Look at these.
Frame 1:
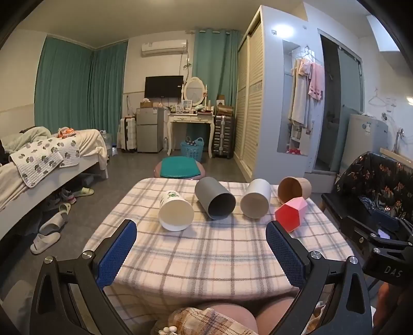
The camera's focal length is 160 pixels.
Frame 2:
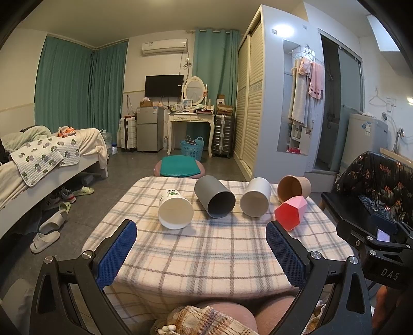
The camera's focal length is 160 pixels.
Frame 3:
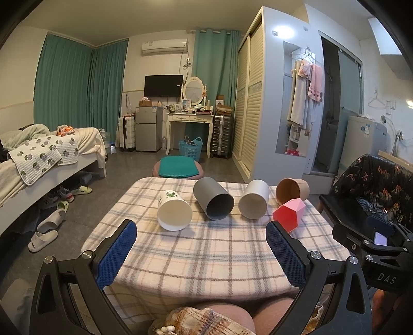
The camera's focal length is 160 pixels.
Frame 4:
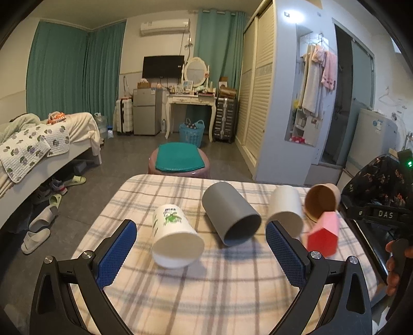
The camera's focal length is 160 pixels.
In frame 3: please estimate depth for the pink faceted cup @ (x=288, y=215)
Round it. 12 in
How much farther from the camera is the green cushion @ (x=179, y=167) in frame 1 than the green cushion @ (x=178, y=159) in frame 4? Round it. 6 in
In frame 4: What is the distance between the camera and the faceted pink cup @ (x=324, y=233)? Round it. 8 in
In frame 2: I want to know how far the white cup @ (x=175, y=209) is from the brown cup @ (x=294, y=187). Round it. 15 in
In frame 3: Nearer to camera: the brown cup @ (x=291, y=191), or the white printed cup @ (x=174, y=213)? the white printed cup
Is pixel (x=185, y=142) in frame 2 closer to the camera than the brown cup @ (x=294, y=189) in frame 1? no
